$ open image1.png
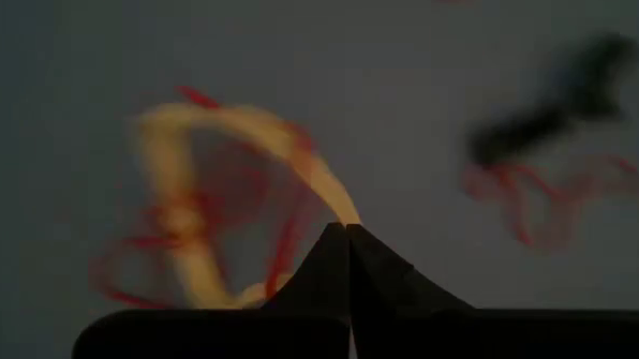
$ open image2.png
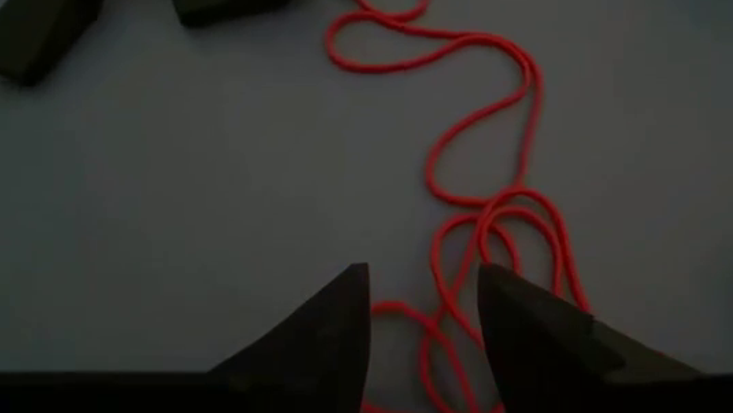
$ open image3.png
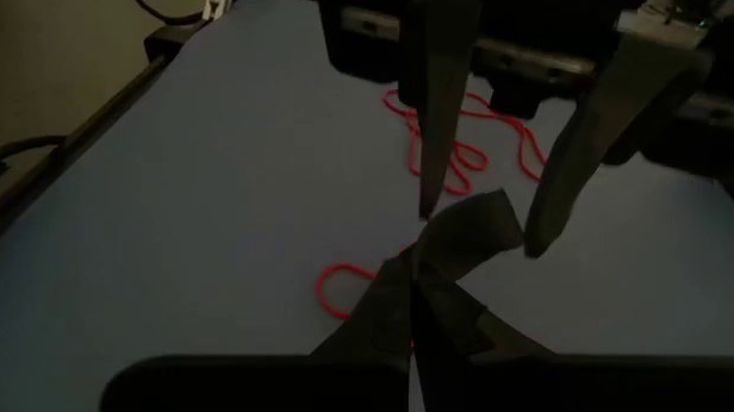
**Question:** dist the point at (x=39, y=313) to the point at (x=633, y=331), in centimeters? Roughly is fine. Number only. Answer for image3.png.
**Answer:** 34

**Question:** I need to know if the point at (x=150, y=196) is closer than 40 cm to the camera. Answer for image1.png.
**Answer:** yes

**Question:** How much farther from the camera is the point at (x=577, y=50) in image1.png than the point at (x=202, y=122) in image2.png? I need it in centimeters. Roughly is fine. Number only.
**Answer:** 6

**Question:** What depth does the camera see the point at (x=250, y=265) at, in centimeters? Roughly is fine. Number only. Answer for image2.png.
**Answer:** 14

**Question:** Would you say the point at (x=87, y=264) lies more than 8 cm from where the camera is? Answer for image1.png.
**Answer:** yes

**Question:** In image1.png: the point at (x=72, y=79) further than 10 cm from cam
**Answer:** yes

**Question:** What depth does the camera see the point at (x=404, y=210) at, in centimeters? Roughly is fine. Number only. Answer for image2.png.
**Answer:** 15

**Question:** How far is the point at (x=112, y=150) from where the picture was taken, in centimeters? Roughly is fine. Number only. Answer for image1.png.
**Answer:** 19

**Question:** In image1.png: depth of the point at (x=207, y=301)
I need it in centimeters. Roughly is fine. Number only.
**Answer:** 20

